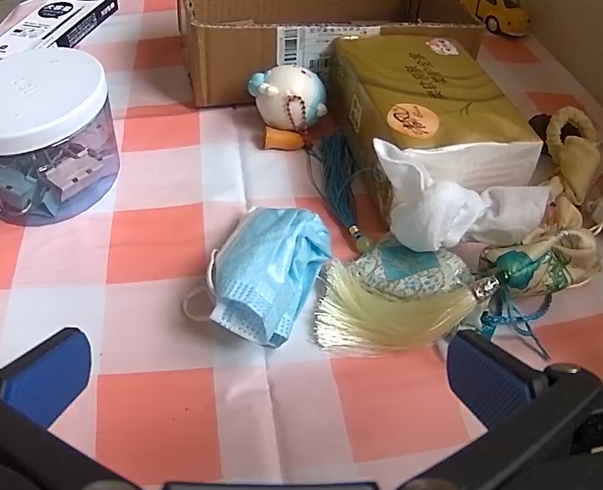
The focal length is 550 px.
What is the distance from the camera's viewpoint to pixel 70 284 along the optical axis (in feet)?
0.92

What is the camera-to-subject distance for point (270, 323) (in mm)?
241

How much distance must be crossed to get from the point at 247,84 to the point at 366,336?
208mm

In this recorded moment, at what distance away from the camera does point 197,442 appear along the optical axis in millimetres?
226

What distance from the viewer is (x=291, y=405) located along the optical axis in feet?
0.79

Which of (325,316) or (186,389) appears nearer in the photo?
(186,389)

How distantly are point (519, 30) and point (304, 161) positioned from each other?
32.6 centimetres

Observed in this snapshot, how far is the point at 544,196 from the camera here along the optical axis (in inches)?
10.81

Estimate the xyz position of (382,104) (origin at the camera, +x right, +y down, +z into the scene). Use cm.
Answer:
(4.7, -8.0, 30.6)

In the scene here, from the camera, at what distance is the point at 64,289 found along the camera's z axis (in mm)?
280

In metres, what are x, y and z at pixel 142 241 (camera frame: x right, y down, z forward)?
(-0.091, -0.001, 0.305)

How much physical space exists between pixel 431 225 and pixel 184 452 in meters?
0.16

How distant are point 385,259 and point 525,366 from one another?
185mm

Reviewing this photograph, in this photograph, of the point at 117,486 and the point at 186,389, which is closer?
the point at 117,486

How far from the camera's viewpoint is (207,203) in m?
0.33

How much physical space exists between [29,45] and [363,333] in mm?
378

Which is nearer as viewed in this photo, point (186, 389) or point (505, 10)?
point (186, 389)

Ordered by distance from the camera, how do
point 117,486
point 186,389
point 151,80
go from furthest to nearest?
point 151,80, point 186,389, point 117,486

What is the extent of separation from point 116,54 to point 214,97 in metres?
0.14

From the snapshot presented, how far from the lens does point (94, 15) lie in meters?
0.47

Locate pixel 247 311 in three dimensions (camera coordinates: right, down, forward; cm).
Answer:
(-2.3, 2.9, 23.7)

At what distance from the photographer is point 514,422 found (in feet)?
0.26

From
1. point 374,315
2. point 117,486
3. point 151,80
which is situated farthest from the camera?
point 151,80
